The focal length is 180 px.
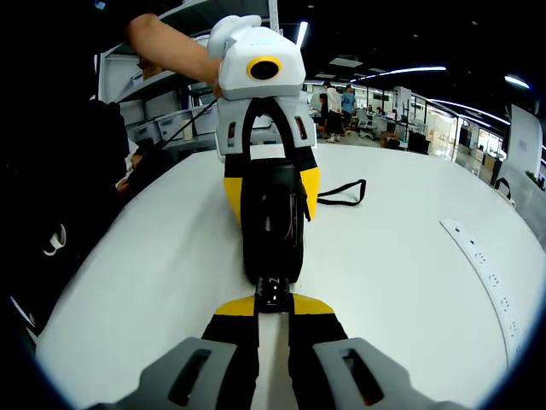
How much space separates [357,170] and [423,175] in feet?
0.658

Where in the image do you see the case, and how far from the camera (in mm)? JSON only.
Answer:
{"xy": [273, 222], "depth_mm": 115}

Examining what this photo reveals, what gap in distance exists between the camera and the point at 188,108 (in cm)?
222.9

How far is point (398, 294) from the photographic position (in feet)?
0.383

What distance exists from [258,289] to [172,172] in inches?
17.10

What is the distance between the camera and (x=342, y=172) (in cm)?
34.5

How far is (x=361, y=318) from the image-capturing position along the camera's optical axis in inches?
4.21

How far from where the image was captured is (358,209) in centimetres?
22.9

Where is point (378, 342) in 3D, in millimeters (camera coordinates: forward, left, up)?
(87, -72, -93)

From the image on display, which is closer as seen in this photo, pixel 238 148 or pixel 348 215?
pixel 238 148

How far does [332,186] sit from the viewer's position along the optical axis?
290mm

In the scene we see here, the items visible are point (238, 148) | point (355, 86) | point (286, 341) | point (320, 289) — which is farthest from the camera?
point (355, 86)

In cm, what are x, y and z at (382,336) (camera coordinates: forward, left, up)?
(9.0, -7.7, -9.1)

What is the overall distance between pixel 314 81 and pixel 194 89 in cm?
458.3

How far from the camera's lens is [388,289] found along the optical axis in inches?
4.83

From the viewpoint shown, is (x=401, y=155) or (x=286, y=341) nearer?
(x=286, y=341)

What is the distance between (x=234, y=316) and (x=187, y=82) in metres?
1.649

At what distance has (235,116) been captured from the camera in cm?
15.2
